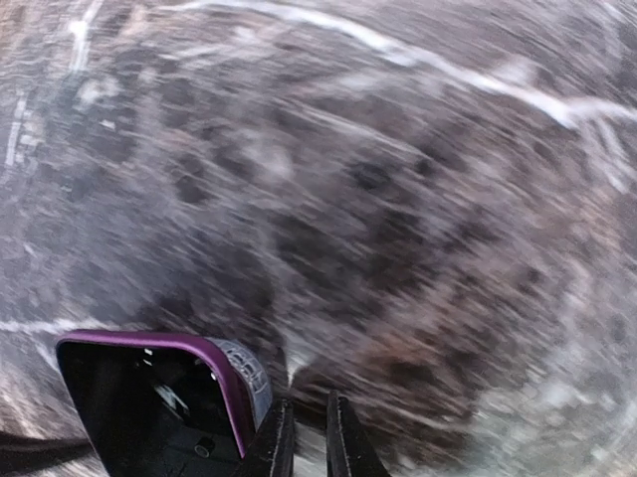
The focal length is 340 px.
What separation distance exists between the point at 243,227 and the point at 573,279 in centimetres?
9.7

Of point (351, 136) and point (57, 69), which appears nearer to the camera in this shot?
point (351, 136)

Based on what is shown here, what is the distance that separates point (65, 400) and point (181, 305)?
0.11 m

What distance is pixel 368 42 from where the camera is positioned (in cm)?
8.5

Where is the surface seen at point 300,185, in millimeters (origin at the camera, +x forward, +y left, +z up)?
(93, 3, 15)

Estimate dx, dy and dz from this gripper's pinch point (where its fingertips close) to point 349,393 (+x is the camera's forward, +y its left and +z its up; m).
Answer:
(0.000, -0.012, 0.006)

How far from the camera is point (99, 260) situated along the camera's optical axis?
0.379ft

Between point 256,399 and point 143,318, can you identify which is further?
point 143,318

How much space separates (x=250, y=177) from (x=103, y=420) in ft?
0.34

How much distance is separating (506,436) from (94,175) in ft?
0.57

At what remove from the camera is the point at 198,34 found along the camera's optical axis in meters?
0.10

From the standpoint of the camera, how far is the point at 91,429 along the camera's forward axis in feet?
0.32

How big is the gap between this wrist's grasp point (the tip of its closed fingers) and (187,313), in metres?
0.05

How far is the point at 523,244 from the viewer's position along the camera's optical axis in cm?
7.9

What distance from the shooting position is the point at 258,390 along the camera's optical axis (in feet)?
0.30

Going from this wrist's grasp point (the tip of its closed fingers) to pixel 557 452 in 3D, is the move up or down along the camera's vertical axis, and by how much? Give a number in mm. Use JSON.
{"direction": "down", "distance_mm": 20}

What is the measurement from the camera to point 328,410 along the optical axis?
8.5 cm

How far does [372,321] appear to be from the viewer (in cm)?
9.1

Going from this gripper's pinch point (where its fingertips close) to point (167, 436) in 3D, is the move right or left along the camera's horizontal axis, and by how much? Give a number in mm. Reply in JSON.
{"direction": "left", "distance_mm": 51}

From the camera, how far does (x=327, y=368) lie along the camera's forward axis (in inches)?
3.75

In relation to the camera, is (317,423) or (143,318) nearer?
(317,423)

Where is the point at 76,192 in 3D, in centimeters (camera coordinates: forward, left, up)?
(11.7, 9.6, 1.9)

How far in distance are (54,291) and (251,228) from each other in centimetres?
10.8

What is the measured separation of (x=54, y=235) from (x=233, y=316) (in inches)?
3.80

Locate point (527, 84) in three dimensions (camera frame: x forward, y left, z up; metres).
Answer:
(0.075, -0.061, 0.043)
